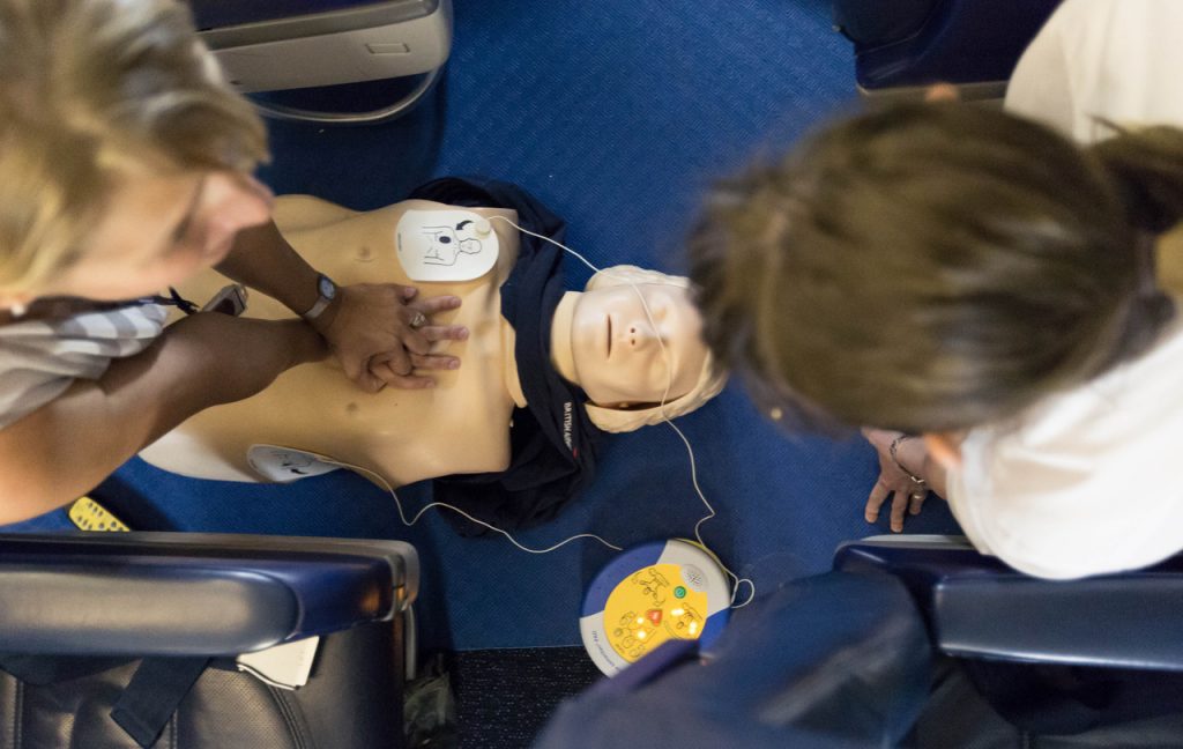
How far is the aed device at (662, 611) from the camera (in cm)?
145.1
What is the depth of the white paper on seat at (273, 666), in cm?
106.9
